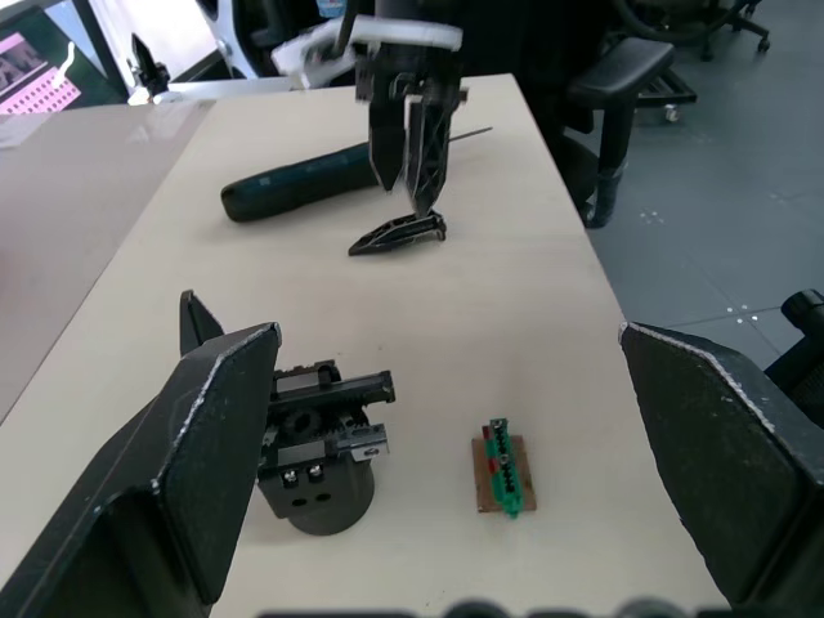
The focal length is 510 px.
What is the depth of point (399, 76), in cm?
29.4
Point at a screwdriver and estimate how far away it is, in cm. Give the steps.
Location: (303, 184)
Edges: (292, 166), (304, 204)
Size in the image = √((304 − 292)² + (204 − 166)²) = 40 px
Real size ≈ 3.3 cm
Depth = focal length × real size ÷ size in the image = 510 × 3.3 ÷ 40 = 42.1 cm
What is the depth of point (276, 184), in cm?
42.4
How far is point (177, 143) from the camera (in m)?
0.577
